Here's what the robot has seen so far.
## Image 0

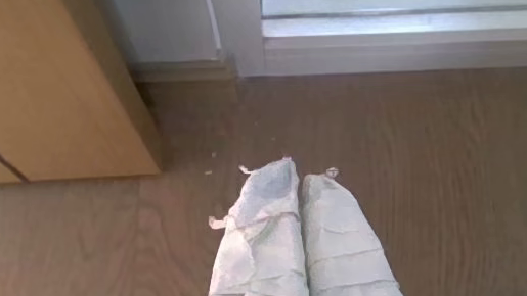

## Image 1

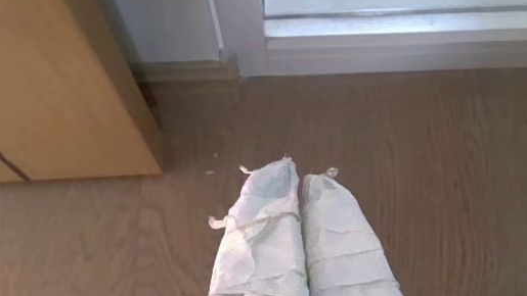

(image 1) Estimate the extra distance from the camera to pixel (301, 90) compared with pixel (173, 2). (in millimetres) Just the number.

154

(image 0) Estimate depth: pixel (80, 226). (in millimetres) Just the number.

762

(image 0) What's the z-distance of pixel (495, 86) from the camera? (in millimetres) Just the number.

813

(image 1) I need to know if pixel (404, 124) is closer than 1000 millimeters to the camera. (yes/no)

Yes.

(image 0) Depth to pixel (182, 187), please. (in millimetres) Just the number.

776

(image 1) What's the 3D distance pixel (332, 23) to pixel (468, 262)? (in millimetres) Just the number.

305

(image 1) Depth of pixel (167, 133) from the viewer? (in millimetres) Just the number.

803

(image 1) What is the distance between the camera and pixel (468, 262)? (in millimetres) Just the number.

730

